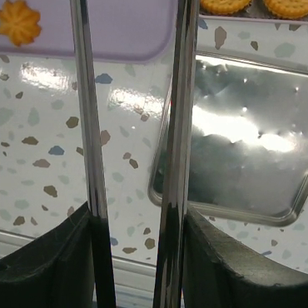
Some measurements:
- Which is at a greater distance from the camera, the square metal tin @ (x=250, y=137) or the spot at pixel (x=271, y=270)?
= square metal tin @ (x=250, y=137)
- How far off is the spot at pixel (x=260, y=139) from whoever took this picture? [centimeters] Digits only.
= 37.2
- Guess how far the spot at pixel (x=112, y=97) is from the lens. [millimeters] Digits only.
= 355
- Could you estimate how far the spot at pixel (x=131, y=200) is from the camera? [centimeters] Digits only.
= 40.9
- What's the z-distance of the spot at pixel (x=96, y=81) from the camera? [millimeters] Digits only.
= 348
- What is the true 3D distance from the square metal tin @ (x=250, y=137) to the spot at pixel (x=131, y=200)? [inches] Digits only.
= 6.3
